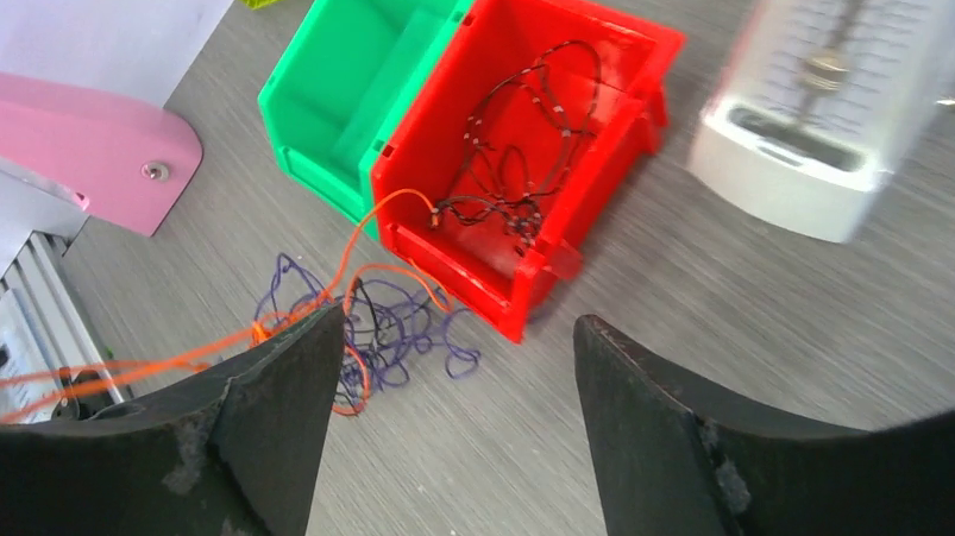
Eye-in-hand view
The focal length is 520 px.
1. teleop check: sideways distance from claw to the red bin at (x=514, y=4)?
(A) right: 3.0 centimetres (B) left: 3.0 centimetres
(A) right: 3.0 centimetres
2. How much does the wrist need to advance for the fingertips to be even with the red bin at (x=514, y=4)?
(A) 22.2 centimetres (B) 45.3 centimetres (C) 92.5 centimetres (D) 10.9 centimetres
(A) 22.2 centimetres
